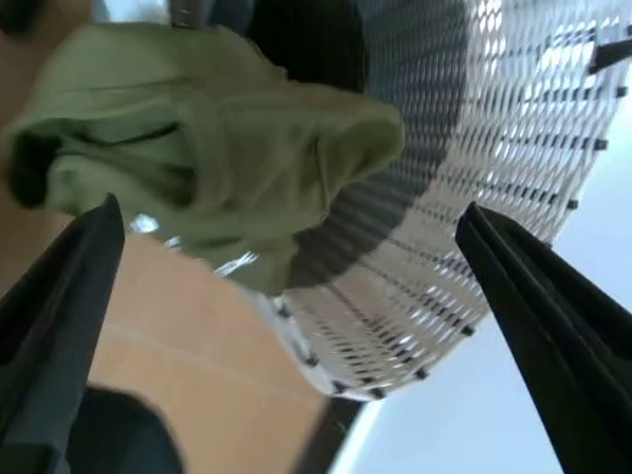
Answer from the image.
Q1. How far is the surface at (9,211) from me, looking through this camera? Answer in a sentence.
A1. The camera is separated from the surface at (9,211) by 21.0 inches.

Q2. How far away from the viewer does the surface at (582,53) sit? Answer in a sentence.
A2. The camera is separated from the surface at (582,53) by 15.5 inches.

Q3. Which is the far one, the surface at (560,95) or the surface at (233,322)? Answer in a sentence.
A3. Comparing the surface at (233,322) and the surface at (560,95), the more distant object is the surface at (233,322).

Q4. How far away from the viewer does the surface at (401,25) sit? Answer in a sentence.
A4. The surface at (401,25) is at a depth of 20.0 inches.

